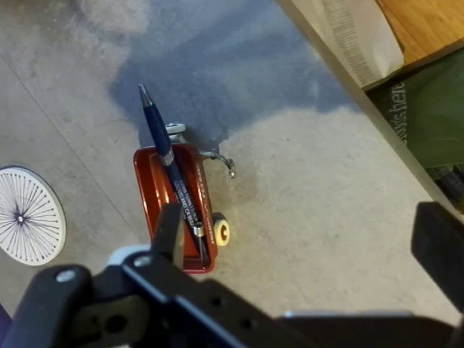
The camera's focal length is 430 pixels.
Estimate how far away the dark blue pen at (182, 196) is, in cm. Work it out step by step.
Actual size: about 13.9 cm
Edge pixels: (140, 84), (206, 259)
Size in the image = sqrt((206 - 140)^2 + (259 - 84)^2) = 187 px
Distance from the camera = focal length * actual size / size in the image = 430 * 13.9 / 187 = 32.0 cm
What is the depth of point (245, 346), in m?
0.078
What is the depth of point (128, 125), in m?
0.365
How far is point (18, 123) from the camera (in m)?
0.414
